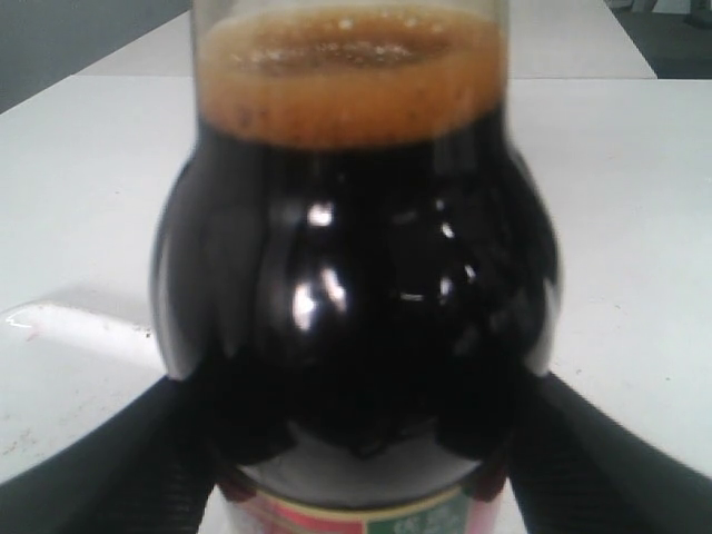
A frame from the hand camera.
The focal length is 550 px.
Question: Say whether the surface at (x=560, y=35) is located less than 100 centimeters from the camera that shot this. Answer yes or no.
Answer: Yes

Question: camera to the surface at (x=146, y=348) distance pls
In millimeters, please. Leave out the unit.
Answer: 284

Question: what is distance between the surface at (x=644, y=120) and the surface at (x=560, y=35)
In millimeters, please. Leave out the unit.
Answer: 258

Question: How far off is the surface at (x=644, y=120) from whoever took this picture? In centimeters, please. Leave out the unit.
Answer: 47

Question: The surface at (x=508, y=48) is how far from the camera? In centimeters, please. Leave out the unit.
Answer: 61

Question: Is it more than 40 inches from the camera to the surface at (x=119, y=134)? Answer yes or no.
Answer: No

